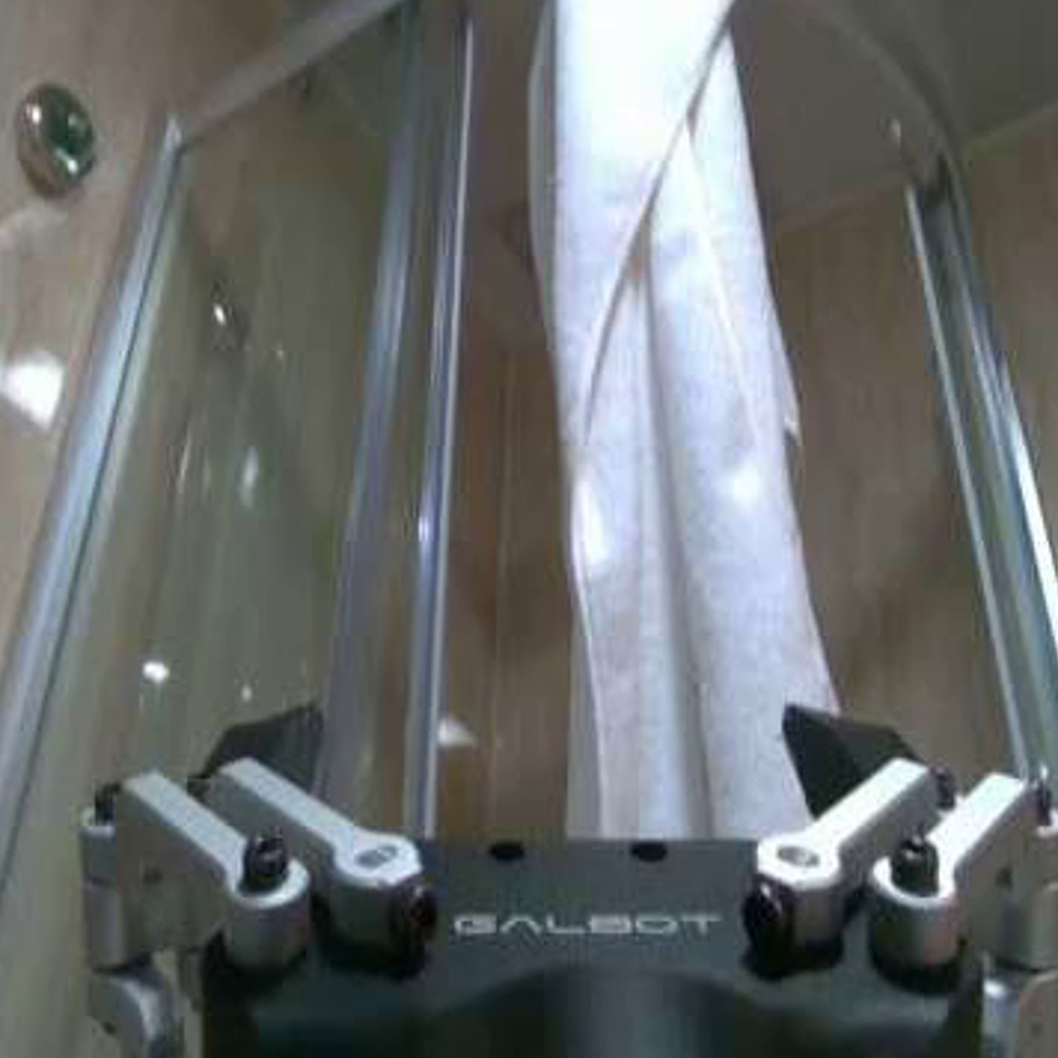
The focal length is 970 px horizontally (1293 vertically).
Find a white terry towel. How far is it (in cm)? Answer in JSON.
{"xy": [679, 414], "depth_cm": 58.0}
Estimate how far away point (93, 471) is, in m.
0.975
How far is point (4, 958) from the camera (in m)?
0.784
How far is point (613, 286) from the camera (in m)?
0.641
